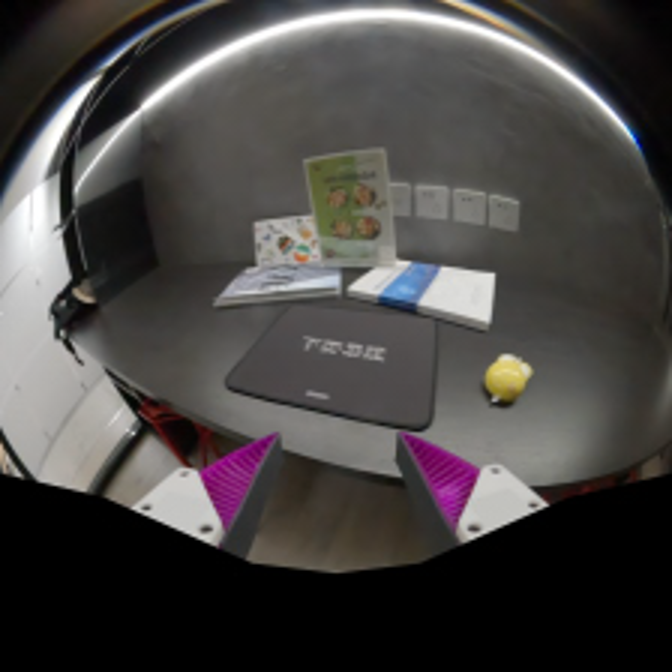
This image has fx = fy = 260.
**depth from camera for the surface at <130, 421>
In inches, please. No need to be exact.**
51 inches

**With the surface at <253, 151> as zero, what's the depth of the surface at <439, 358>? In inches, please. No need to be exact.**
-10 inches

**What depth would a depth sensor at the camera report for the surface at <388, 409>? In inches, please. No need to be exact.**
12 inches

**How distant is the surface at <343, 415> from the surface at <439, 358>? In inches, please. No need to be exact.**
7 inches

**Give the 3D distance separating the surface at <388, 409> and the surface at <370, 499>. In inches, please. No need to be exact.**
41 inches

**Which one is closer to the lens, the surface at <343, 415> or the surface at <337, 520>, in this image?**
The surface at <343, 415>

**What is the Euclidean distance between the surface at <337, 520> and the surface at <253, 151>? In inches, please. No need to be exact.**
59 inches

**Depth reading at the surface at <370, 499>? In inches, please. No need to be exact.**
42 inches

